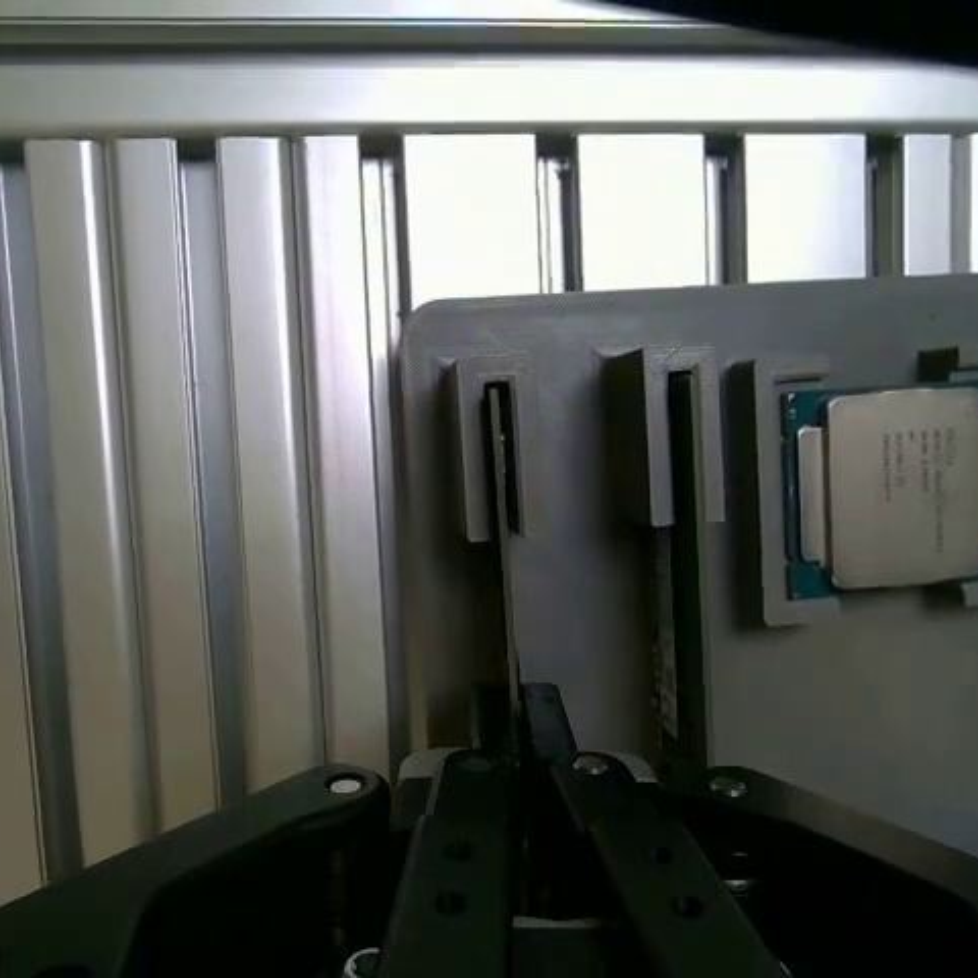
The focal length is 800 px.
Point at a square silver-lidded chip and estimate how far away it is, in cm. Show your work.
Location: (909, 490)
Edge pixels: (905, 389), (911, 582)
Size in pixels = √((911 - 905)² + (582 - 389)²) = 193 px
Real size ≈ 4.2 cm
Distance from the camera = focal length × real size / size in pixels = 800 × 4.2 / 193 = 17.4 cm
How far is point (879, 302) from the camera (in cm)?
18.2
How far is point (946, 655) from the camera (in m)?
0.189
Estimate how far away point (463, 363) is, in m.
0.155
